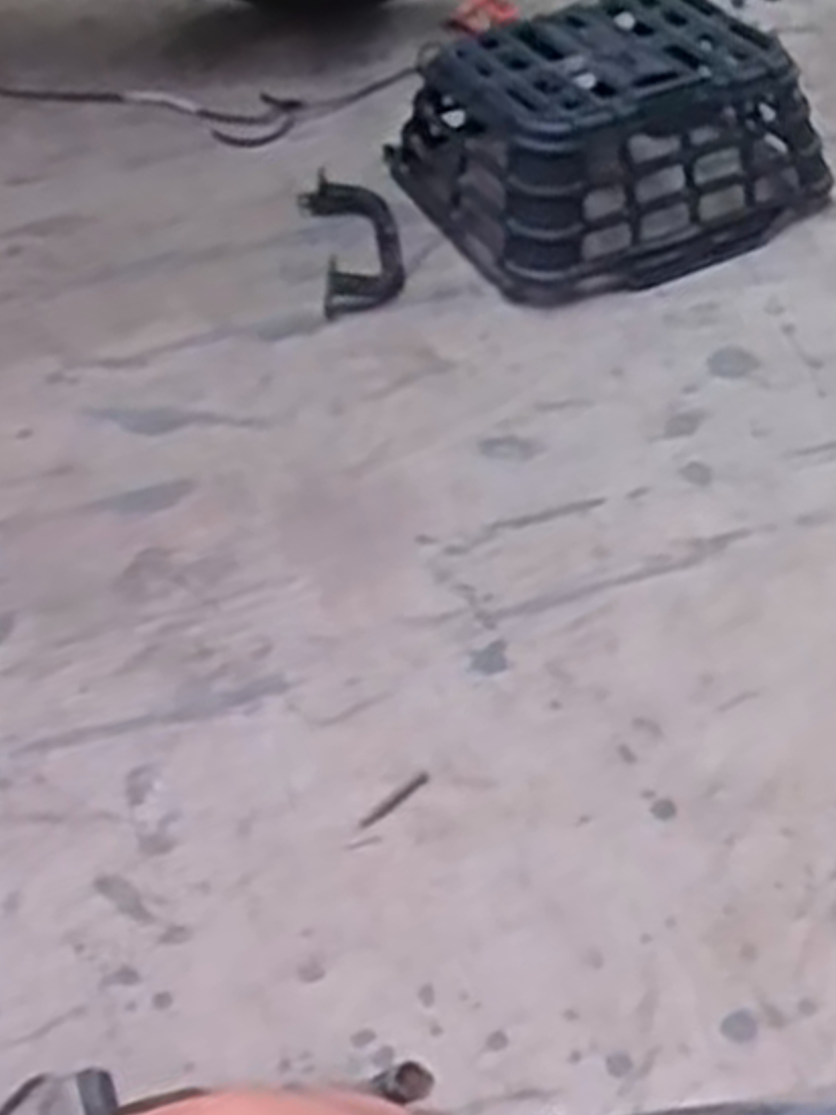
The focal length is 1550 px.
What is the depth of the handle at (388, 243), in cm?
121.0
